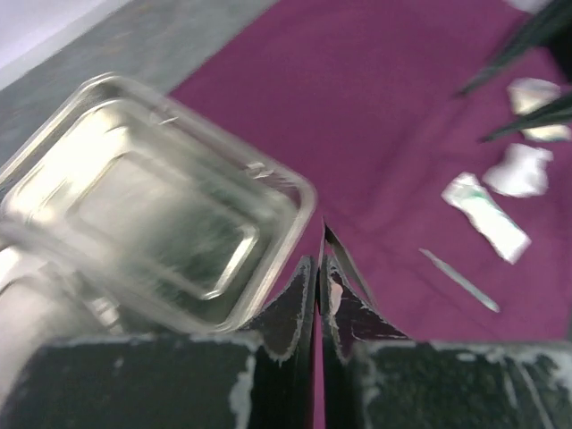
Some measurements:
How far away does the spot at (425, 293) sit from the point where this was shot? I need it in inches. 18.4
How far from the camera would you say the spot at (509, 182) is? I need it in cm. 53.3
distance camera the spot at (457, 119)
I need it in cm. 56.1
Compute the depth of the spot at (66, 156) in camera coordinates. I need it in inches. 15.8
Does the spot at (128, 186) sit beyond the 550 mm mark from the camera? no
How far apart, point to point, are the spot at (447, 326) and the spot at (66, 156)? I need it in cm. 46.2
